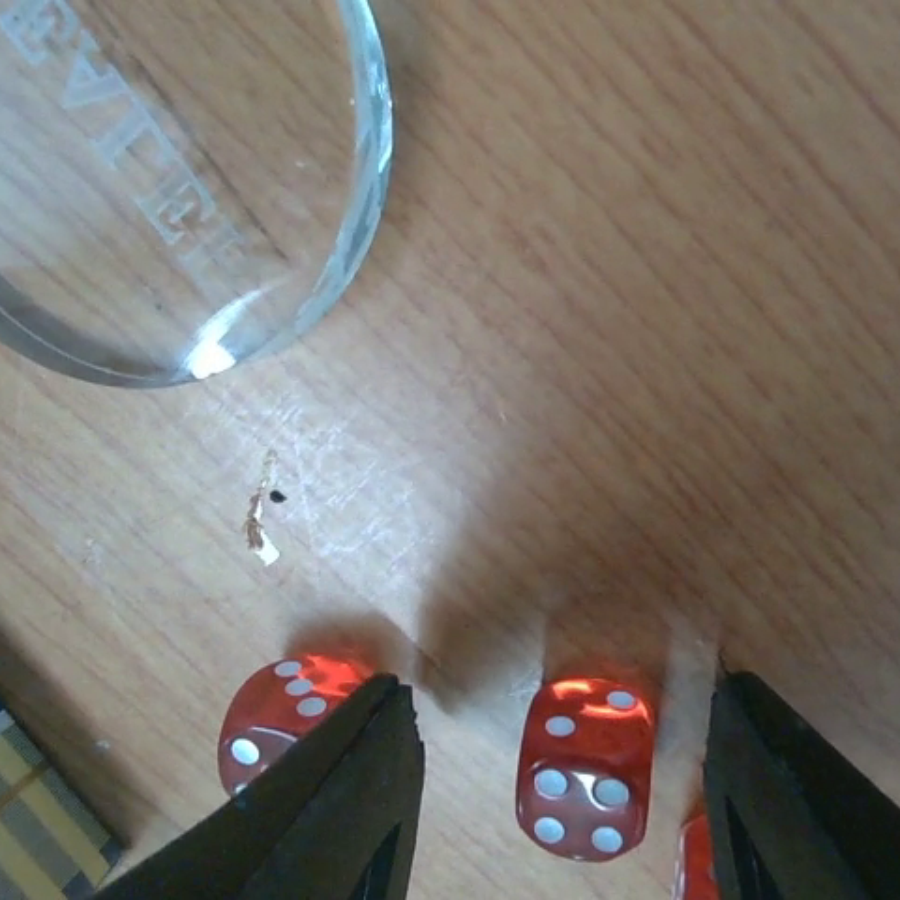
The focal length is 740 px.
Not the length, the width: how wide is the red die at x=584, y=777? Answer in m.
0.015 meters
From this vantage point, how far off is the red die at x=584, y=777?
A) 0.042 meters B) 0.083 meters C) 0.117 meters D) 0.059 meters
B) 0.083 meters
